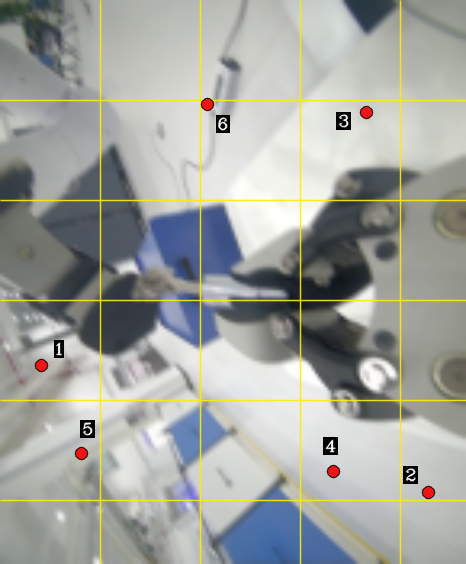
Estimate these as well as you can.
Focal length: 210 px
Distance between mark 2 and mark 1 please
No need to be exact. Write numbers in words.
eight hundred thirty-three centimetres

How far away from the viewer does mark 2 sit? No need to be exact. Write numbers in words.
one hundred one centimetres

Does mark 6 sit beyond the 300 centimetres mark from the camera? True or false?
false

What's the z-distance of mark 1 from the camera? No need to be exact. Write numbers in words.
five hundred seventy-nine centimetres

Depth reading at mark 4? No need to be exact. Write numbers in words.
one hundred seventy-five centimetres

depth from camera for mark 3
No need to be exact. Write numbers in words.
twenty-seven centimetres

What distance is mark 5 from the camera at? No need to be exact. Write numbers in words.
four hundred twelve centimetres

